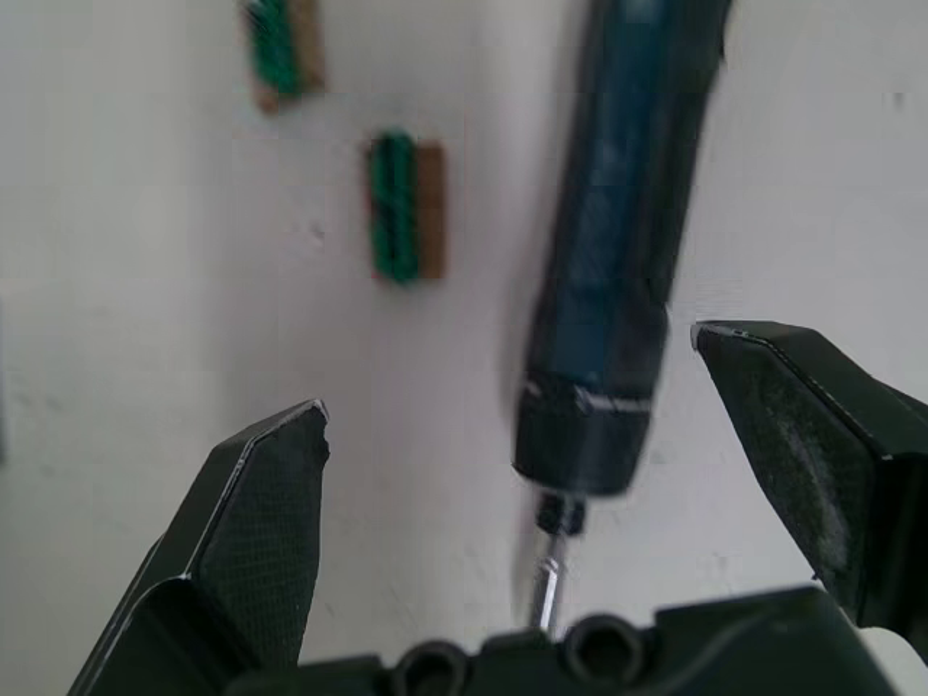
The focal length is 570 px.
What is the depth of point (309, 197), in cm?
18.9
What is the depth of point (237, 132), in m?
0.193
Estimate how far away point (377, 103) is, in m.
0.185
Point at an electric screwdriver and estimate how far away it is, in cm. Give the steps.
Position in the image: (653, 51)
Edges: (541, 297), (666, 319)
Apparent span = sqrt((666 - 541)^2 + (319 - 297)^2) = 127 px
Physical span ≈ 3.4 cm
Depth = focal length * physical span / apparent span = 570 * 3.4 / 127 = 15.3 cm
